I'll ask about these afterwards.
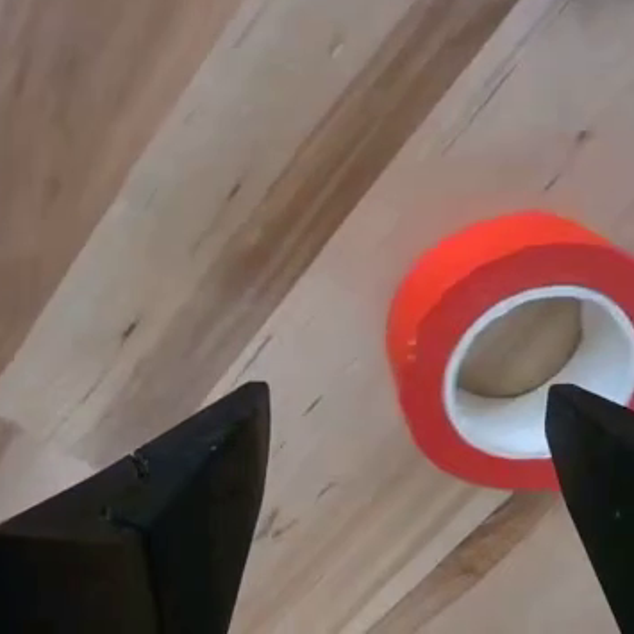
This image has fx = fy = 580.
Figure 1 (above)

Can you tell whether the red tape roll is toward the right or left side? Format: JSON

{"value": "right"}

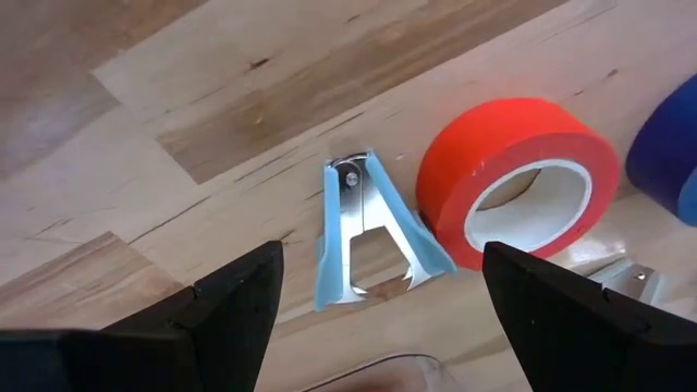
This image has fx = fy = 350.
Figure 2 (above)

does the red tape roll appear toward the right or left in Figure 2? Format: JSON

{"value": "right"}

